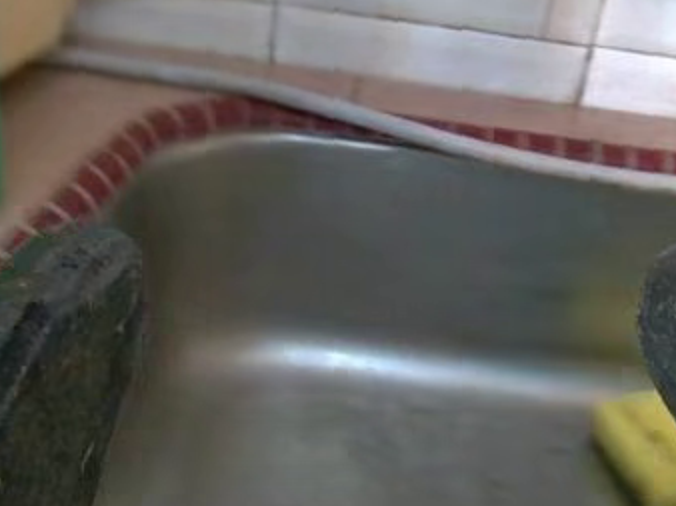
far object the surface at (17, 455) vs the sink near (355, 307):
the sink near (355, 307)
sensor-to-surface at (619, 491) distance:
42.8 cm
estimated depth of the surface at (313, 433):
44.2 cm
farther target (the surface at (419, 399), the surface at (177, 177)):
the surface at (419, 399)
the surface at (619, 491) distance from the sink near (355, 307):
17.0 cm
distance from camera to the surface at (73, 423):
8.1 cm
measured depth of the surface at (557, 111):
47.0 cm
